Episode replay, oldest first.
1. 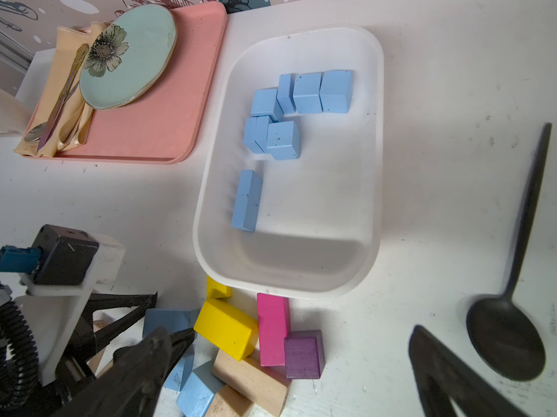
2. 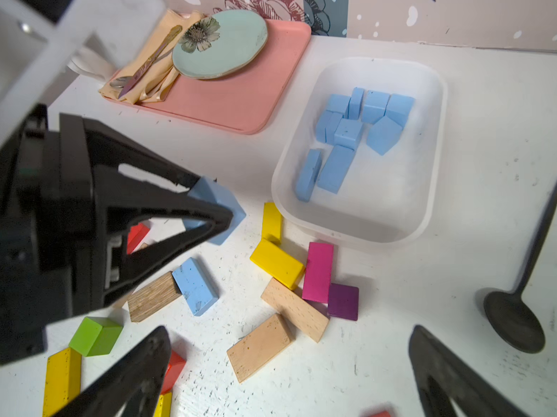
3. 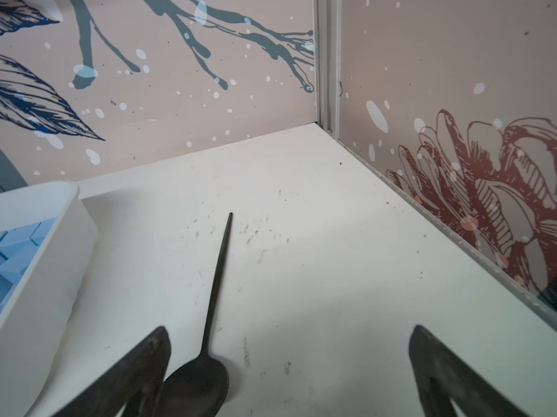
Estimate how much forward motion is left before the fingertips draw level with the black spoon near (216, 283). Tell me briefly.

4.2 inches.

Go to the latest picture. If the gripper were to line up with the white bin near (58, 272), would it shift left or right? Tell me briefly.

Confirmed: left.

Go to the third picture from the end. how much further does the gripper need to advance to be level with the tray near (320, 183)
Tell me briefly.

7.3 inches from the fingertips.

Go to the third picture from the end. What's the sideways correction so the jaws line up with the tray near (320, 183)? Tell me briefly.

1.3 inches right, more or less.

